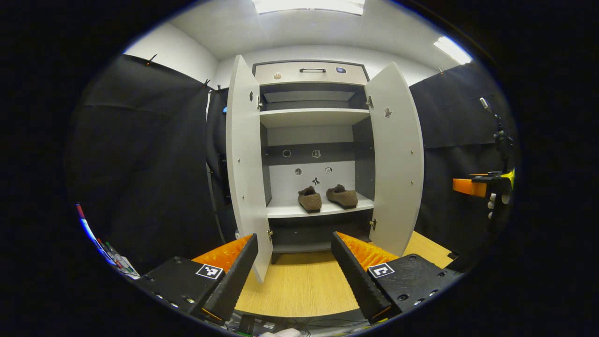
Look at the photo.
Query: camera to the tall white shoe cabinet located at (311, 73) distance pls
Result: 0.531 meters
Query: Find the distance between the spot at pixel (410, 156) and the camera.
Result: 0.360 meters
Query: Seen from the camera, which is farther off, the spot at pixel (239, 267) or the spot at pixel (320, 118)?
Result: the spot at pixel (320, 118)
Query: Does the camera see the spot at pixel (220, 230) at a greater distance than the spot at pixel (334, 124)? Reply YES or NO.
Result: YES
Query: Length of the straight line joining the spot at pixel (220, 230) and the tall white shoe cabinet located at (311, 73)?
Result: 1.621 meters
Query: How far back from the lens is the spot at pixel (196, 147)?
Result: 1.006 meters
